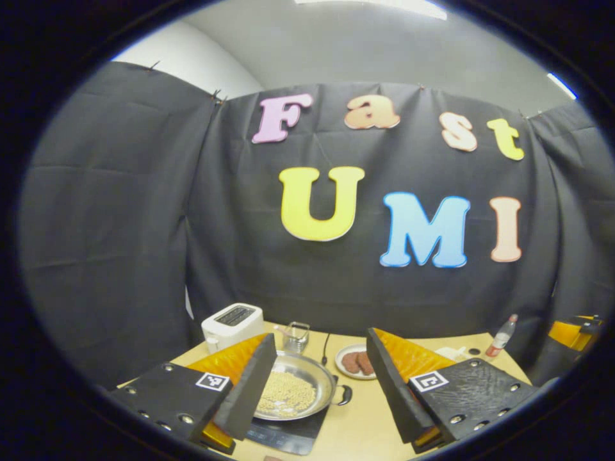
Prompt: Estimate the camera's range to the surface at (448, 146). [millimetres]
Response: 683 millimetres

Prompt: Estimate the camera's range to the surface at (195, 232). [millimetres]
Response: 979 millimetres

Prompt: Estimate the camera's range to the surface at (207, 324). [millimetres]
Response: 545 millimetres

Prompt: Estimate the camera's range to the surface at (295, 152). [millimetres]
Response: 862 millimetres

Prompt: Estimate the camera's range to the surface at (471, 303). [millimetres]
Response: 656 millimetres

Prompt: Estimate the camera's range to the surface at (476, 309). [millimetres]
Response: 644 millimetres

